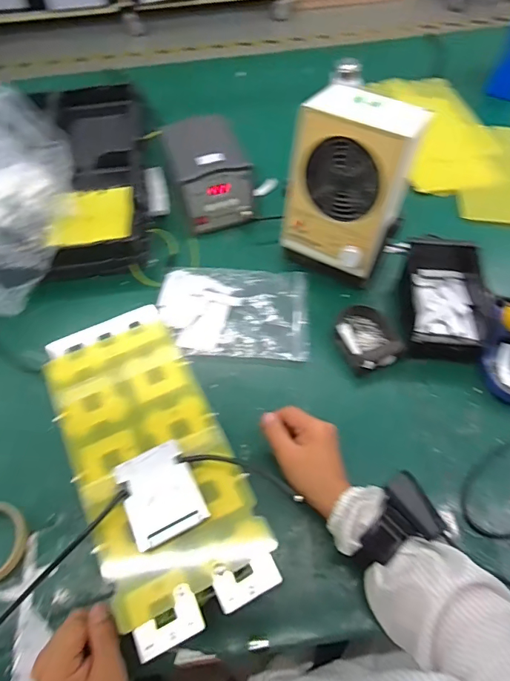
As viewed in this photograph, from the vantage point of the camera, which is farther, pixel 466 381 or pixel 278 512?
pixel 466 381

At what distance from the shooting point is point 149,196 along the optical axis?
81.7 cm

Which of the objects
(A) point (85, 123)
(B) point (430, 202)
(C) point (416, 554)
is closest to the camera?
(C) point (416, 554)

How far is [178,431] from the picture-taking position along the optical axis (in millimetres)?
429

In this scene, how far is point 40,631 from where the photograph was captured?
45.5 centimetres

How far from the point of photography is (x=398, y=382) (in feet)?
1.975

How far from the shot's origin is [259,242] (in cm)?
73.0

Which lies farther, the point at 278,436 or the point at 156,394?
the point at 278,436

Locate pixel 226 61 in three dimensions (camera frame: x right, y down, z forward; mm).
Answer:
(-69, -669, 1052)

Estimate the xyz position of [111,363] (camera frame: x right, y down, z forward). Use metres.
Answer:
(-0.157, 0.026, 0.478)

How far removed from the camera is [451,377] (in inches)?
23.85

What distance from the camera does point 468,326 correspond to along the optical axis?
62.0 centimetres

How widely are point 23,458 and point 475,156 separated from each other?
0.912m

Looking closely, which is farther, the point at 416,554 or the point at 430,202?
the point at 430,202

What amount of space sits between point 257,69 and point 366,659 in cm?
116.9

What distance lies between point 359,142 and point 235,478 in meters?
0.418

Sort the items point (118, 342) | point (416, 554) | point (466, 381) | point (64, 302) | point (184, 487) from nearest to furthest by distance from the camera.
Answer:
point (184, 487), point (416, 554), point (118, 342), point (466, 381), point (64, 302)

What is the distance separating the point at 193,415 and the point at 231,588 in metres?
0.157

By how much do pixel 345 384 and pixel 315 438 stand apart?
131mm

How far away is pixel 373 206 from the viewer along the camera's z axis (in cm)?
56.8

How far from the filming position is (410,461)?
0.554 metres

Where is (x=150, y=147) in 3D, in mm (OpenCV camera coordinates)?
(-194, -358, 811)

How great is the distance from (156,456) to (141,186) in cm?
57.9
